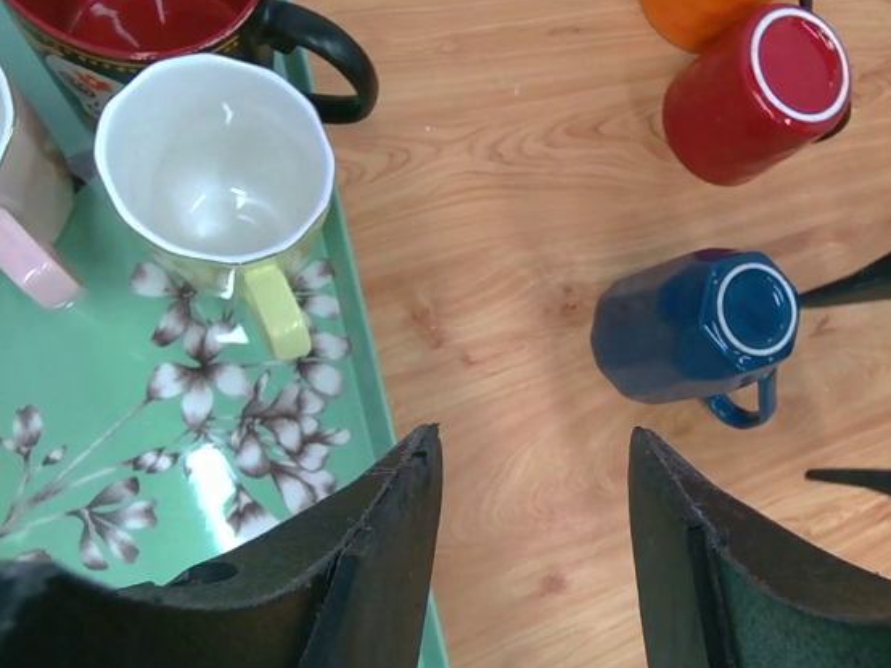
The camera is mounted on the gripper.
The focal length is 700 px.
**Question:** From the wrist camera, does the handle located at (269,295) show up left or right of the gripper?
**Answer:** left

**Question:** Would moving the gripper 170 millimeters in its pointing direction leave it still before the green tray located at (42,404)? Answer yes or no.
**Answer:** No.

**Question:** What is the distance that the fingertips are from the red mug located at (756,102) (mm)? Roughly is fine. Number only.
**Answer:** 321

**Question:** Am I to the right of the green tray, meaning I should slide left? Answer yes or no.
**Answer:** Yes.

